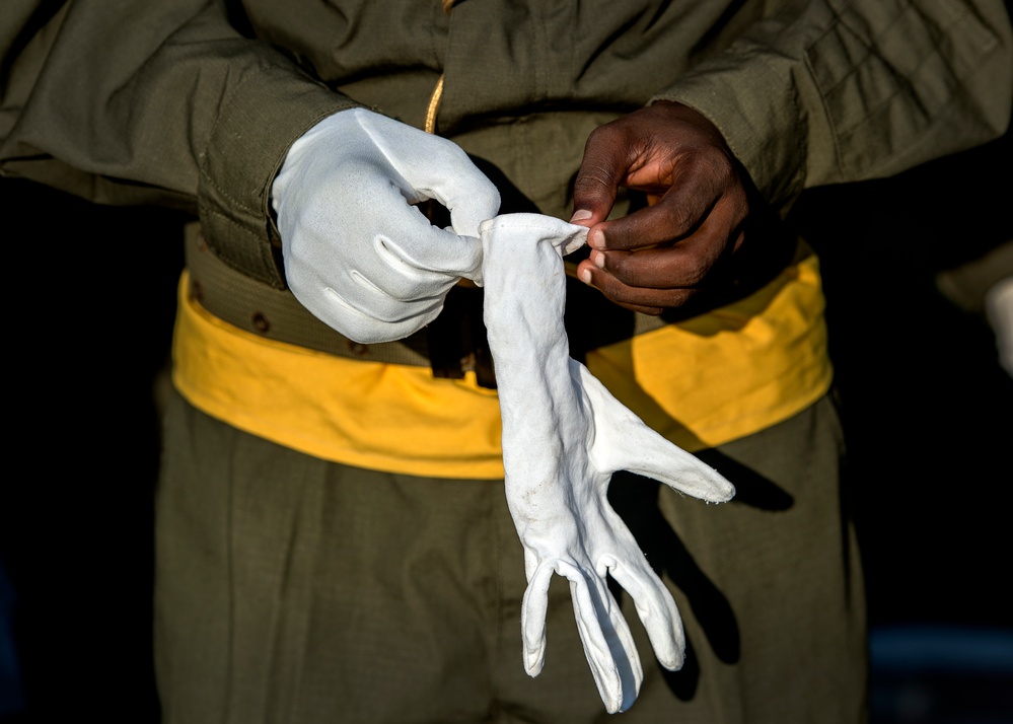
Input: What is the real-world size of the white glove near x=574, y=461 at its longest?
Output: 8.8 in
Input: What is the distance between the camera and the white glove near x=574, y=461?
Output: 26.8 in
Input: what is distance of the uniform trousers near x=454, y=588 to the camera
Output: 31.5 in
